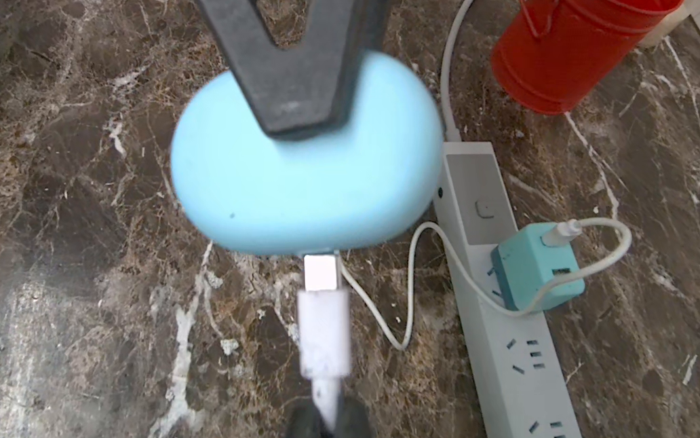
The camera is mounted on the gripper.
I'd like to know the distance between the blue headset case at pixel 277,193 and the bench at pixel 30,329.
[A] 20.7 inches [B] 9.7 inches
[B] 9.7 inches
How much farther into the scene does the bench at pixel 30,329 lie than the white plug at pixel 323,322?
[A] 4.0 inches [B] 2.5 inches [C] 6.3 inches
[C] 6.3 inches
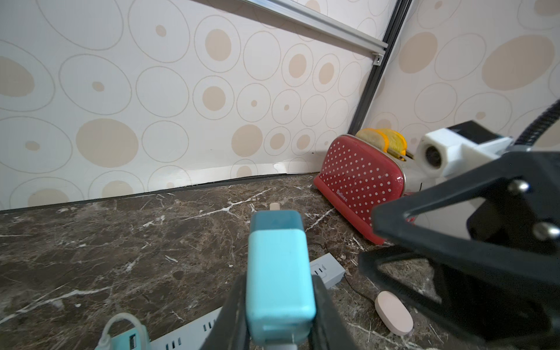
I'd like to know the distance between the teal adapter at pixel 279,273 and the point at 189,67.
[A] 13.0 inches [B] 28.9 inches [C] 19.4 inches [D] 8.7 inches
[C] 19.4 inches
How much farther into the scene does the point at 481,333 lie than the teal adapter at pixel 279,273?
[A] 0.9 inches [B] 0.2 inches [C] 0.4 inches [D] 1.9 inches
[D] 1.9 inches
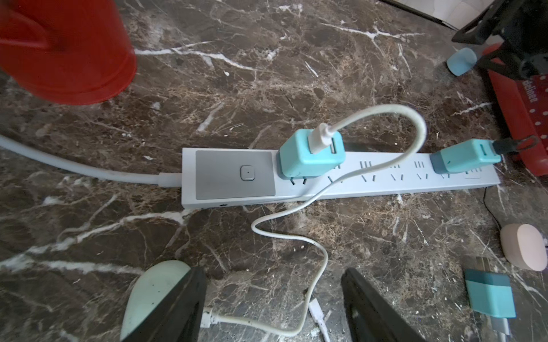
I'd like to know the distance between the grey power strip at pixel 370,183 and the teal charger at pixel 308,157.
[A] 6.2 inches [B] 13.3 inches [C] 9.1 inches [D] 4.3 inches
[D] 4.3 inches
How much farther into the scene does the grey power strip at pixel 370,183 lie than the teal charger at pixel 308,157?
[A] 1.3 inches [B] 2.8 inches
[B] 2.8 inches
